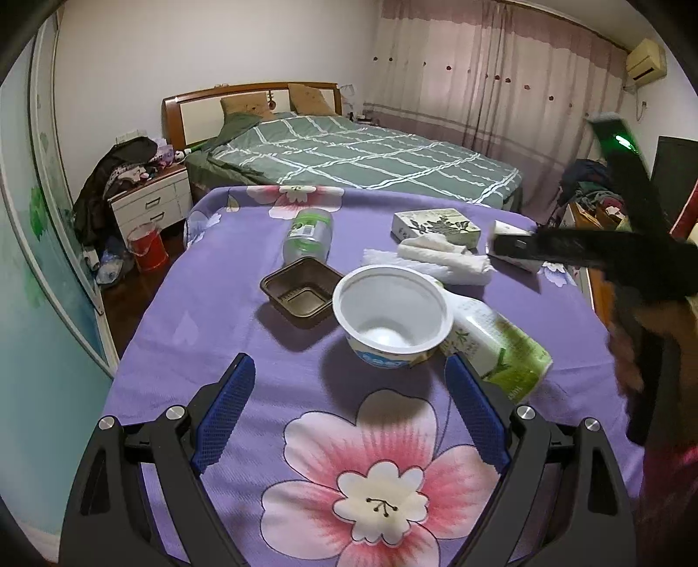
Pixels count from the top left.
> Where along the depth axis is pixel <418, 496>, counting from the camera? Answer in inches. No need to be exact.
It's roughly 5 in from the lens.
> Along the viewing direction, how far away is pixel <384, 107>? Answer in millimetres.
It's about 2831 mm away.
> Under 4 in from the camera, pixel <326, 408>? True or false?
False.
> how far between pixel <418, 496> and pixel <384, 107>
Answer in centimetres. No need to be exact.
It's about 365 cm.
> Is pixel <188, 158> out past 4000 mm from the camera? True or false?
False.
